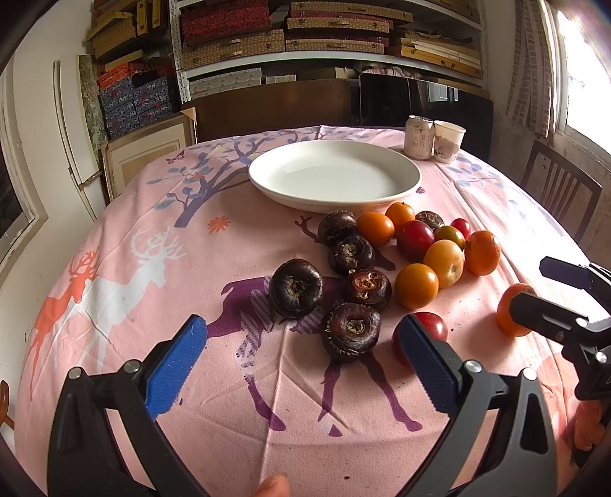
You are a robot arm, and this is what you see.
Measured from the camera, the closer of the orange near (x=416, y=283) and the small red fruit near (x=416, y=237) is the orange.
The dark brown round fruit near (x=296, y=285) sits 0.178 metres from the camera.
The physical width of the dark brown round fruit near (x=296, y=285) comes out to 0.043 metres.
